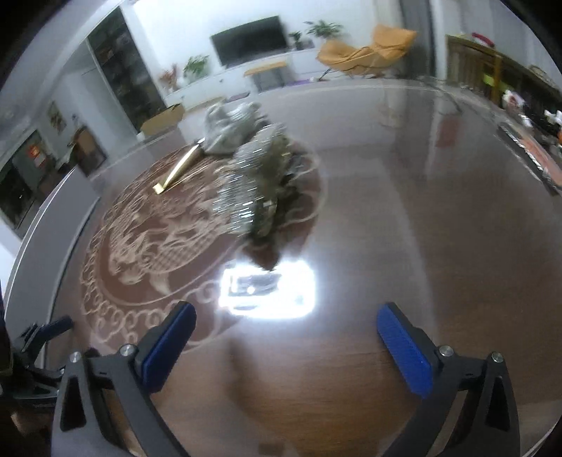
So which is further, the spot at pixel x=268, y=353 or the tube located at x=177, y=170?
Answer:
tube located at x=177, y=170
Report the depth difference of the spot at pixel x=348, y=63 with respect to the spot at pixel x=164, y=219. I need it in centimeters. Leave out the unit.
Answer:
101.4
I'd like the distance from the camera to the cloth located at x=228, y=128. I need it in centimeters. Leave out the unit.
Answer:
22.7
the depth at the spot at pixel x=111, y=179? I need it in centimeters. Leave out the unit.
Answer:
39.1
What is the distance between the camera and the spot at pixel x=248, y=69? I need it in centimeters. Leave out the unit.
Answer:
202.3
